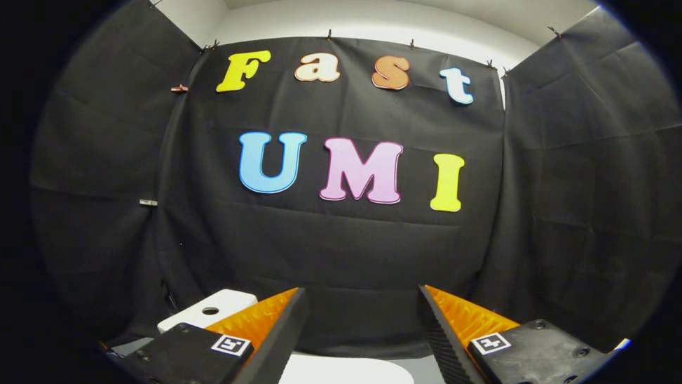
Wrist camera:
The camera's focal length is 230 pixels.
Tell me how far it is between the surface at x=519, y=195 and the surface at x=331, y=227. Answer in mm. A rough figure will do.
around 937 mm
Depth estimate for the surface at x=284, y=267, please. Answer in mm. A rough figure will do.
around 965 mm
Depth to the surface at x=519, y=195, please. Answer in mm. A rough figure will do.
around 891 mm
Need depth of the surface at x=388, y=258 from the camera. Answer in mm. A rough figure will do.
around 973 mm
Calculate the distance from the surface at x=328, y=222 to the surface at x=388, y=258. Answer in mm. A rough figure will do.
around 329 mm
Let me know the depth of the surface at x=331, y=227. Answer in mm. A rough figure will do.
around 975 mm
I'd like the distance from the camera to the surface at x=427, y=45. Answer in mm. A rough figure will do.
around 1109 mm
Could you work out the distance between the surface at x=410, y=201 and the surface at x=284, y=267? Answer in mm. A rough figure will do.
around 663 mm
